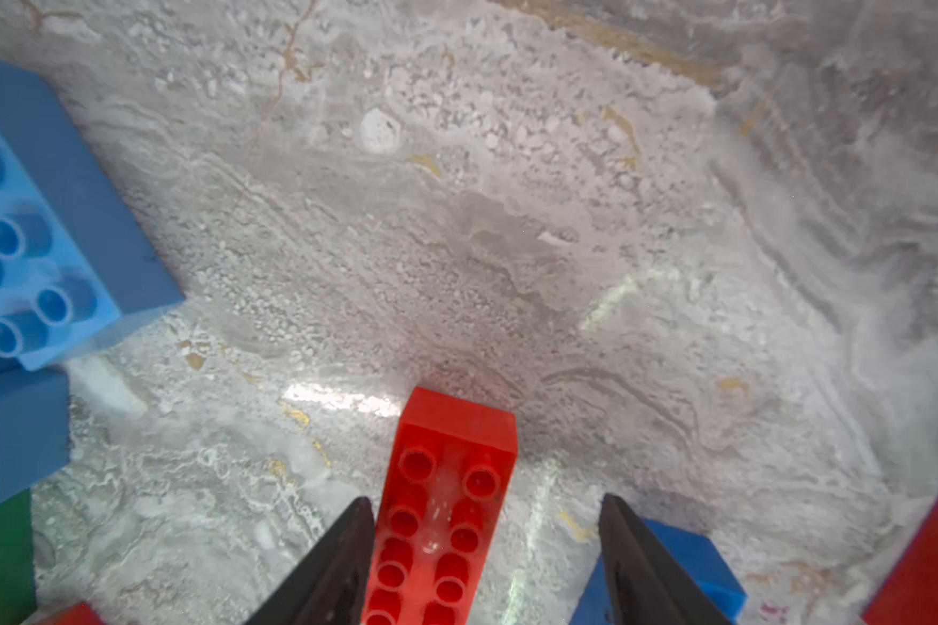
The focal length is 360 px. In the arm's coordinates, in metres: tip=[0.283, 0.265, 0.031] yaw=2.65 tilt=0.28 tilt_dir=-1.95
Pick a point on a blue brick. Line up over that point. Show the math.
Blue brick: pixel (72, 281)
Spot straight below the gripper: (485, 518)
Gap right in the picture ≈ -0.098 m
Gap up in the picture ≈ 0.058 m
Picture right, in the arm's axes = (cos(yaw), sin(yaw)) = (cos(2.65), sin(2.65)) = (-0.882, 0.472)
Picture up, in the arm's axes = (-sin(yaw), cos(yaw)) = (-0.472, -0.882)
Move = gap right × picture right + gap up × picture up = -0.098 × (-0.882, 0.472) + 0.058 × (-0.472, -0.882) = (0.059, -0.097) m
Target = tip + move = (0.283, 0.265) + (0.059, -0.097) = (0.342, 0.168) m
Distance to move = √(0.059² + (-0.097)²) = 0.114 m
Lined up already (within 0.02 m)? 0.114 ≥ 0.02, so no
